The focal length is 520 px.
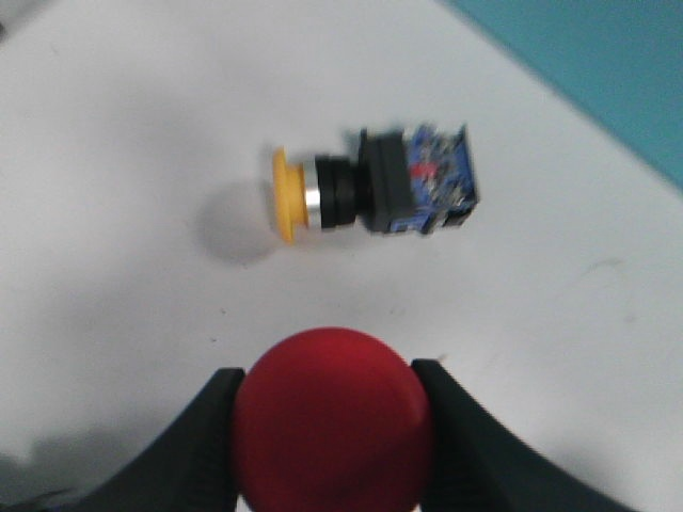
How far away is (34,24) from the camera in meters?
0.253

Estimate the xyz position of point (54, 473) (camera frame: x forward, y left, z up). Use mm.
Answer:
(206, 112, -94)

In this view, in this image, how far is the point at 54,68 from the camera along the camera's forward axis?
0.252 metres

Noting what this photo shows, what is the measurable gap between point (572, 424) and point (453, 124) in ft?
0.436

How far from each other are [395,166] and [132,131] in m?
0.126

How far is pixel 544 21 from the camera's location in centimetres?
21.5

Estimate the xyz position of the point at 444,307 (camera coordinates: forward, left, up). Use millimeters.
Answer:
(217, -43, -31)

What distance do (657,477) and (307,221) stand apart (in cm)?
16.6

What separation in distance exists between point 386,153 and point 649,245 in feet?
0.385

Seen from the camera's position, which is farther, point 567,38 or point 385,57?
point 385,57

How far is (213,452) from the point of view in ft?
0.260

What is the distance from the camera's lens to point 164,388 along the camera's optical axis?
0.215 m

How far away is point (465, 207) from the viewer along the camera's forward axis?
20.0 cm

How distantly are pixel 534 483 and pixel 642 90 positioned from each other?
0.614ft

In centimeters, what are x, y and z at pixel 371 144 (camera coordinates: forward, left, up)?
(20.4, -1.2, 3.4)

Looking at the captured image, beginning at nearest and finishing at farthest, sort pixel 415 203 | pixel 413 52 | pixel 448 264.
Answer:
pixel 415 203 < pixel 448 264 < pixel 413 52

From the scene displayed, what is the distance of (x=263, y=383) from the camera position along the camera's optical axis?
0.283 ft

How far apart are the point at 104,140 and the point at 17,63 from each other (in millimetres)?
61

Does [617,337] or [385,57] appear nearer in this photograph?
[617,337]

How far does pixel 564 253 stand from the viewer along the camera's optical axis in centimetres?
22.0

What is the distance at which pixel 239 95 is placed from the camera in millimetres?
245

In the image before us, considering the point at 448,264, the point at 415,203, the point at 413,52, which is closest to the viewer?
the point at 415,203
